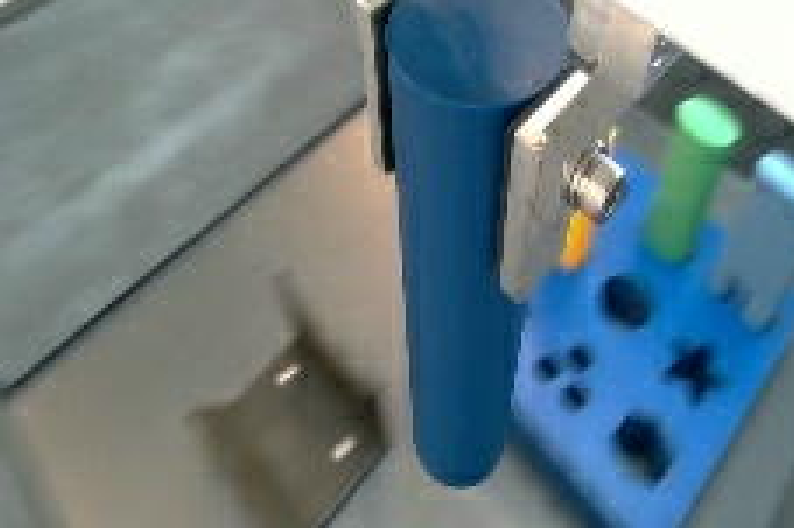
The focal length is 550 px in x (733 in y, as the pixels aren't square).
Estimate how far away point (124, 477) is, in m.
0.448
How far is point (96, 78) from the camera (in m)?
0.518
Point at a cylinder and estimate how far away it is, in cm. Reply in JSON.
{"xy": [704, 134], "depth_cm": 38.6}
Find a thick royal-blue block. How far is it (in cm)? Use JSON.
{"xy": [473, 43], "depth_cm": 11.7}
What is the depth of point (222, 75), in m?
0.569
